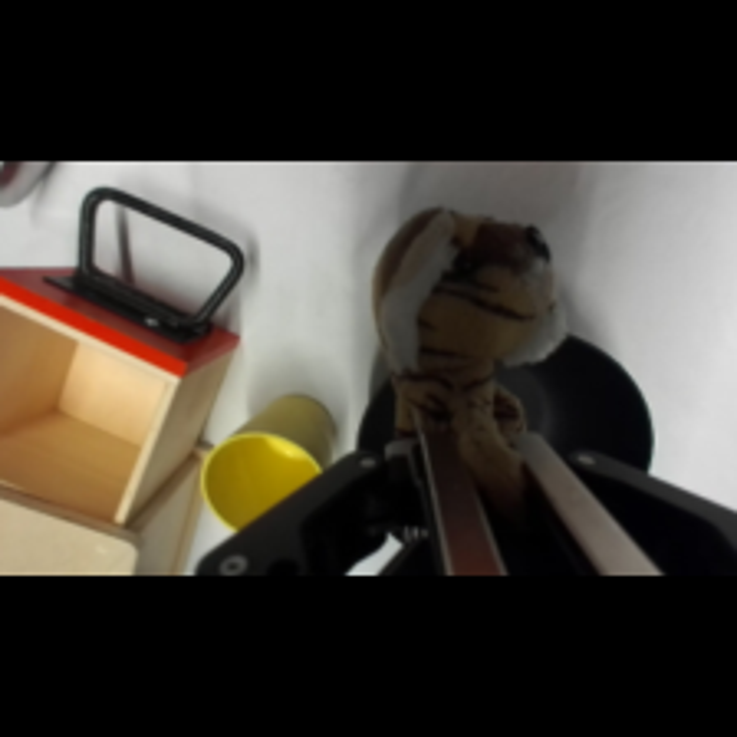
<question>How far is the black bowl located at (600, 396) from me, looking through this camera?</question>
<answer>25.5 cm.</answer>
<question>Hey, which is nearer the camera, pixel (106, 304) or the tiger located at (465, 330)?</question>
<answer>The tiger located at (465, 330).</answer>
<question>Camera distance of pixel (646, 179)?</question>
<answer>24.5 cm.</answer>
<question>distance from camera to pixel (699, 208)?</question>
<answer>24.8 cm.</answer>
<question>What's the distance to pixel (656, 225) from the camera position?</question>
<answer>25.3 cm.</answer>
